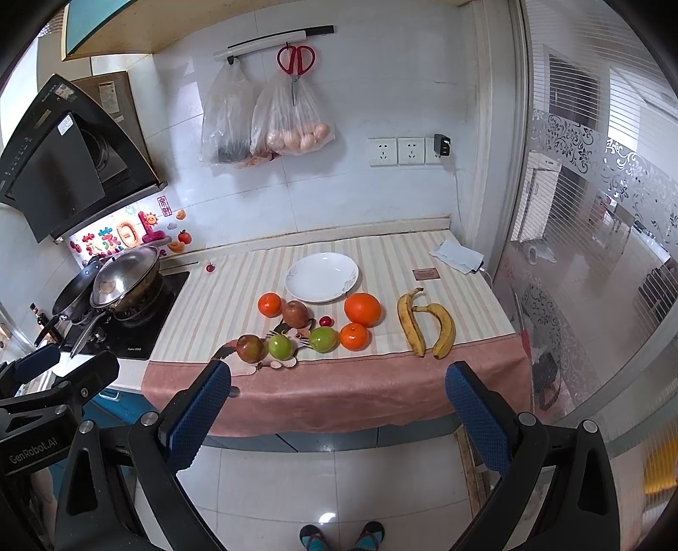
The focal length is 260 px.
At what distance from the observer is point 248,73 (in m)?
0.502

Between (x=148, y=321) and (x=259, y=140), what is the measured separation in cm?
67.5

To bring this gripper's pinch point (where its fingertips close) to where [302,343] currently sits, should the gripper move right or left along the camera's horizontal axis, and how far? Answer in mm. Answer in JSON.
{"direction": "left", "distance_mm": 81}

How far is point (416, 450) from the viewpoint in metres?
0.999

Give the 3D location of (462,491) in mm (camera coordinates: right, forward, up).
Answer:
(564, 801, -911)

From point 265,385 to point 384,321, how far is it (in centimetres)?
31.5

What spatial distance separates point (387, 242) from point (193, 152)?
0.719 metres

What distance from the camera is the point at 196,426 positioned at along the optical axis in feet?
0.256

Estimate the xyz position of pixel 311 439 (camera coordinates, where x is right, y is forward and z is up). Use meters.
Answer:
(-0.092, 0.827, -0.544)

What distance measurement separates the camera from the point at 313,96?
559 millimetres

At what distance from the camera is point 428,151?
70.8 centimetres

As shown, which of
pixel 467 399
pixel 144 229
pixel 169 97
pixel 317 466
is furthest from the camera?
pixel 317 466

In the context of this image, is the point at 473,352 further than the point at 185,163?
No

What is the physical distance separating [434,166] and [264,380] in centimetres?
79.2

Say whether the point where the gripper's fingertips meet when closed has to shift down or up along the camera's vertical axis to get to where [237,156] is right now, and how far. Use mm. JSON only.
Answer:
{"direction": "up", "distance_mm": 387}

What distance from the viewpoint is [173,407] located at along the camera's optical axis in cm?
7.5

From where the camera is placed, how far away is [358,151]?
0.716m

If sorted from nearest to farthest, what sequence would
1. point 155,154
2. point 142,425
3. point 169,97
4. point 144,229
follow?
point 142,425
point 169,97
point 155,154
point 144,229

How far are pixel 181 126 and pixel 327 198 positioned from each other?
55.0 cm

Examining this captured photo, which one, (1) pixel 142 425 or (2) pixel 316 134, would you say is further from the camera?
(2) pixel 316 134

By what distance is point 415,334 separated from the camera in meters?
0.549

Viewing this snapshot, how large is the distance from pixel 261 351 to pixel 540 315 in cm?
76.4

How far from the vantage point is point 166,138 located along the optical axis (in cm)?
60.7

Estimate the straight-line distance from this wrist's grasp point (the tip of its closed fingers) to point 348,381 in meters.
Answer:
0.419

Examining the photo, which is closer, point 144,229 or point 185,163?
point 185,163

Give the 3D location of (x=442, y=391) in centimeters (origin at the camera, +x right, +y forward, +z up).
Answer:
(23.2, 51.2, -22.8)

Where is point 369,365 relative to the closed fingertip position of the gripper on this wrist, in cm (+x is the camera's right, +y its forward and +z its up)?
(6.8, 40.9, -13.0)
